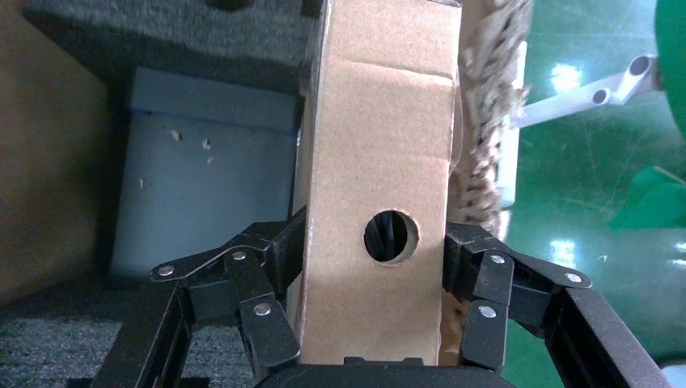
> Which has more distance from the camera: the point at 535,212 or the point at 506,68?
point at 535,212
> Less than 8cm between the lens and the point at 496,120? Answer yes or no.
no
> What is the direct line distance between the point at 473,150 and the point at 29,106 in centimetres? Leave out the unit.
33.8
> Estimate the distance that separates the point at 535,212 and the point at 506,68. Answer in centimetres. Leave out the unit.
116.6
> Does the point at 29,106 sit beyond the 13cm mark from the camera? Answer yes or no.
yes
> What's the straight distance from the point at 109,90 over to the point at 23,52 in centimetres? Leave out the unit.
9.5
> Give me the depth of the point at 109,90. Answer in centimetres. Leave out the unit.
36.4
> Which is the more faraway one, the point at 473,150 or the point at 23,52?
point at 23,52
